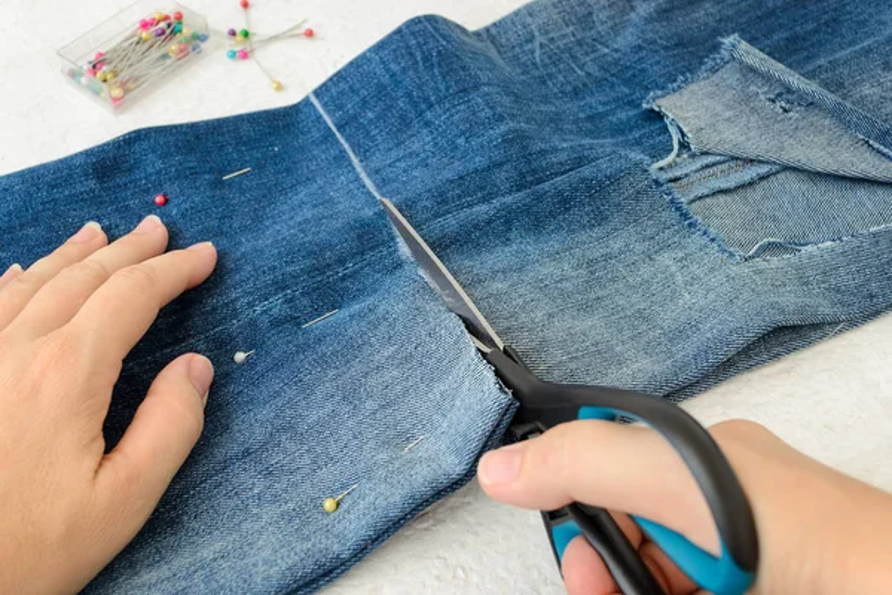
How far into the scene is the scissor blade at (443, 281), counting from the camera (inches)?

It's 17.6 in away.

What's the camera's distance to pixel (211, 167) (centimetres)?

The depth is 50.4 cm.

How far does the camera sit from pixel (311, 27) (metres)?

Maybe 0.598 m.

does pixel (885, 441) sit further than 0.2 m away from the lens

Yes.

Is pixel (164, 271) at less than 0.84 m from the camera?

Yes.

